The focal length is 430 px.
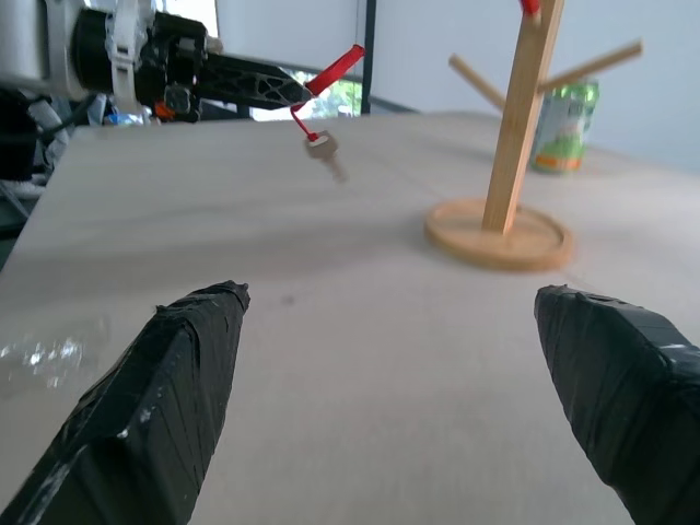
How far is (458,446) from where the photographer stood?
0.191 meters

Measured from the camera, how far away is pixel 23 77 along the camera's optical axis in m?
0.246

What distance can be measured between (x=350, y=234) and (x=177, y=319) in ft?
0.998

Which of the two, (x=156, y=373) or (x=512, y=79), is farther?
(x=512, y=79)

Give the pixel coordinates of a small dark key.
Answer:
[326,155]

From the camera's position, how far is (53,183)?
466 mm

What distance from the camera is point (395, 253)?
1.139ft

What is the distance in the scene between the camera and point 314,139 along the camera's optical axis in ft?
1.246

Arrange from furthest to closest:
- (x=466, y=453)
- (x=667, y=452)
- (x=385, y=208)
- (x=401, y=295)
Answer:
(x=385, y=208), (x=401, y=295), (x=466, y=453), (x=667, y=452)

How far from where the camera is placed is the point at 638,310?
0.249ft

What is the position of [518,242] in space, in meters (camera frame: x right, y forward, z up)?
(0.140, 0.346, 0.017)

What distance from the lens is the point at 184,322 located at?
73 millimetres

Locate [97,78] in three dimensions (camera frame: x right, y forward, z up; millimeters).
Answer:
(-152, 263, 114)

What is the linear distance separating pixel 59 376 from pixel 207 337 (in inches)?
7.80

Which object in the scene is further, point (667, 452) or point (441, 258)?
point (441, 258)

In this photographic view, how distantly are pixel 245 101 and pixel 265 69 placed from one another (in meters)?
0.024

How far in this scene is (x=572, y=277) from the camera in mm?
322

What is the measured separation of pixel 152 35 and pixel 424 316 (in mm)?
243
